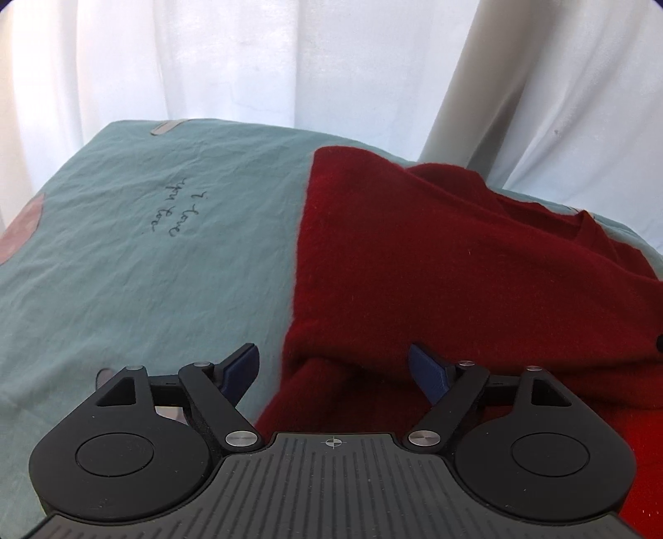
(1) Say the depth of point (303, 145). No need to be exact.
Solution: It's roughly 0.32 meters from the lens.
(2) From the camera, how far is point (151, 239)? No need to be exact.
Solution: 0.23 meters or so.
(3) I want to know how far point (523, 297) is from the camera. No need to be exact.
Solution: Somewhere near 0.19 meters.
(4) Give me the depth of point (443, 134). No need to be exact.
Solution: Depth: 0.34 meters.
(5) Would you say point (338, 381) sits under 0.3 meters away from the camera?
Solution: yes
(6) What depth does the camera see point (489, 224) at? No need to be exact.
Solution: 0.24 meters from the camera.
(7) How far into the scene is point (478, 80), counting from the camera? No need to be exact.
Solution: Point (478, 80) sits about 0.27 meters away.
